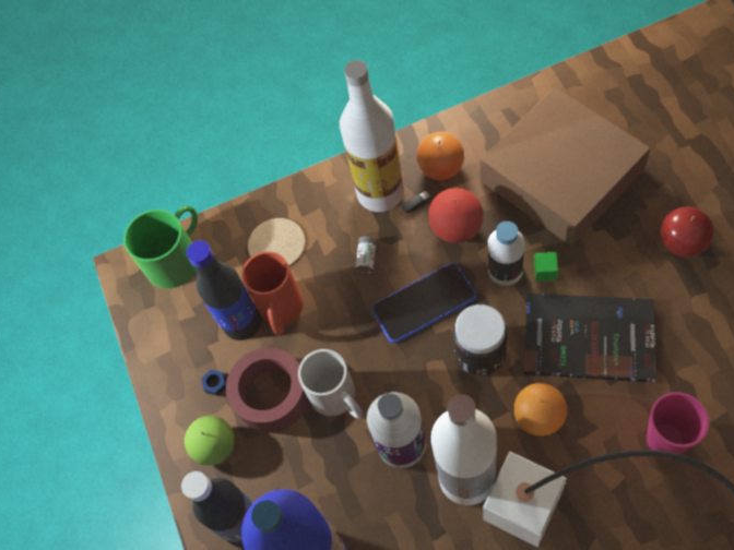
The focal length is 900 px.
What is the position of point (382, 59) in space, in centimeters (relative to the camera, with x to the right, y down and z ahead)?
(4.2, -57.7, 241.5)

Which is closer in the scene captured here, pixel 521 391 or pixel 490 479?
pixel 490 479

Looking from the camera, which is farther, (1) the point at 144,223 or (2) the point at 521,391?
(1) the point at 144,223

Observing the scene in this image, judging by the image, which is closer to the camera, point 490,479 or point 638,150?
point 490,479

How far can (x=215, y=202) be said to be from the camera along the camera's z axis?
2.276 meters

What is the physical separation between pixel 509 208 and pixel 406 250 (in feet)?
0.565

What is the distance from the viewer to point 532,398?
1.191 metres

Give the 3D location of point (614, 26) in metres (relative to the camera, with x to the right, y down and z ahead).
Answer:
(0.652, -0.655, 2.373)

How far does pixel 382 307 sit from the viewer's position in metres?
1.337

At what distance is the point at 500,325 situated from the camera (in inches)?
47.53

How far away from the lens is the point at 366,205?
1.416m

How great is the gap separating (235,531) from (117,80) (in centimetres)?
169.1

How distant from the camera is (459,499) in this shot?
1.178 metres

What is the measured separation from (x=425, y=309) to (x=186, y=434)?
1.259 ft

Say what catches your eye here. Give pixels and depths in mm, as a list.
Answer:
- mug (156, 241): 1427 mm
- bottle (370, 143): 1253 mm
- USB stick (415, 202): 1407 mm
- book (590, 337): 1275 mm

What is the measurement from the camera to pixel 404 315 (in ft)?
4.351

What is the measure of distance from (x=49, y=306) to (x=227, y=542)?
1176mm

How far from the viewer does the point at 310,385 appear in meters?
1.285
